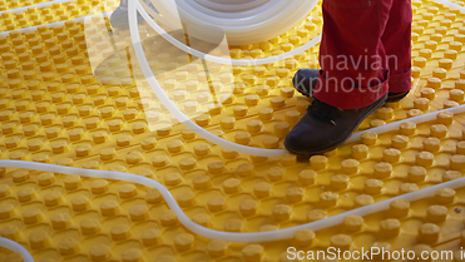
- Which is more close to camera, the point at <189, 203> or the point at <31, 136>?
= point at <189, 203>
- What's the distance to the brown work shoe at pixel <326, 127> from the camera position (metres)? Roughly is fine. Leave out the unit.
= 1.5
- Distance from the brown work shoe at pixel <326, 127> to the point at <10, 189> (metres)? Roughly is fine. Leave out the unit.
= 0.7
